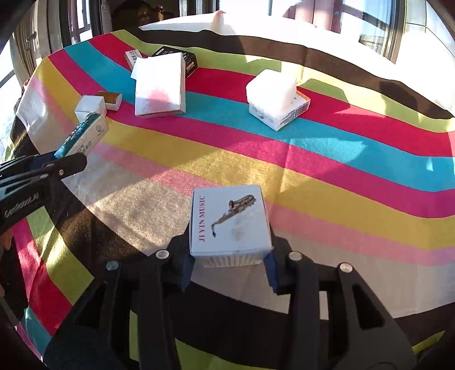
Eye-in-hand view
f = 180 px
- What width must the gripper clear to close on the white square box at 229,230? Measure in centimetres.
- 4.1 cm
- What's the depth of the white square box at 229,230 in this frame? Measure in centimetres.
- 8.5 cm
